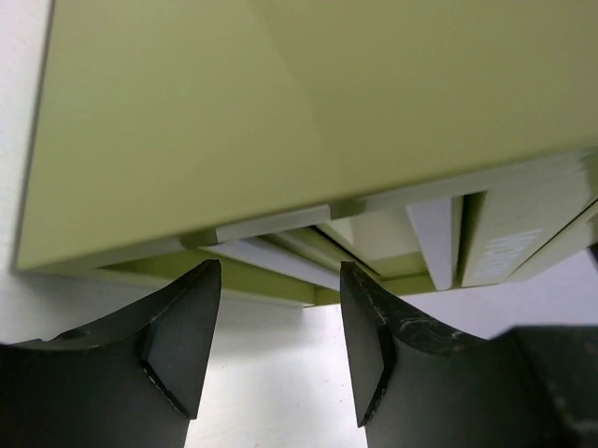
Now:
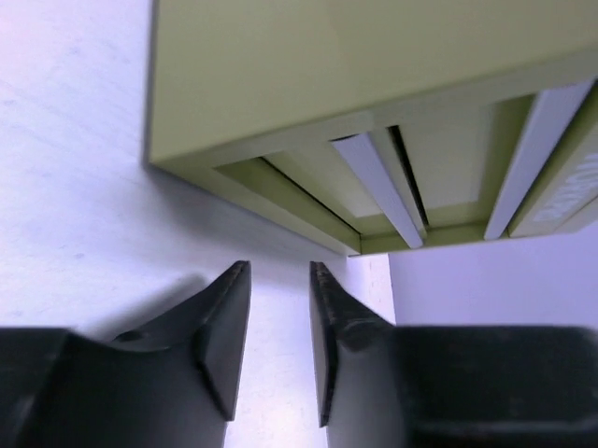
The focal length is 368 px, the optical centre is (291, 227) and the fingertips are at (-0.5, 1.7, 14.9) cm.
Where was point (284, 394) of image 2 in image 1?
out of view
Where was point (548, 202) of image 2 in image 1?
[477, 267]
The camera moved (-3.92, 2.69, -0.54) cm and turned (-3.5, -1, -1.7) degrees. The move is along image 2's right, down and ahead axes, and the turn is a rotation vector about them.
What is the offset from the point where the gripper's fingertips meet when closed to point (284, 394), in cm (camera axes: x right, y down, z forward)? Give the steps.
In image 1: out of view, so can't triangulate
Depth by eye ≈ 20.6 cm
Right of the camera = (x - centre x) · depth / focal length = (284 - 291) · 20.6 / 368 = -0.4 cm
Down from the camera = (y - centre y) · depth / focal length = (394 - 227) · 20.6 / 368 = 9.3 cm
Offset = (right, down, depth) - fingertips = (-0.4, 9.3, 20.6) - (-0.5, 1.7, 14.9) = (0.1, 7.6, 5.7) cm
Would the fingertips close on that exact spot? no
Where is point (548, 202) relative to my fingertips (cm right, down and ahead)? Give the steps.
In image 1: (477, 267)
Lens distortion: small
With the camera's turn undone = (477, 267) rotated by (3.5, 1, 1.7) degrees = (483, 250)
Disparity in x = 483 - 548 = -65 px
Pixels from centre = 483 - 291 = 192 px
Depth = (focal length · move right - pixels from centre · move ahead) / disparity = (368 · (-3.92) - 192 · (-0.54)) / (-65) = (-1442.56 - (-103.68)) / (-65) = -1338.88 / (-65) = 20.6 cm
Right of the camera ≈ 14.6 cm
Down from the camera ≈ -1.4 cm
Offset = (right, down, depth) - fingertips = (14.6, -1.4, 20.6) - (-0.5, 1.7, 14.9) = (15.1, -3.1, 5.7) cm
Would the fingertips close on that exact spot? no
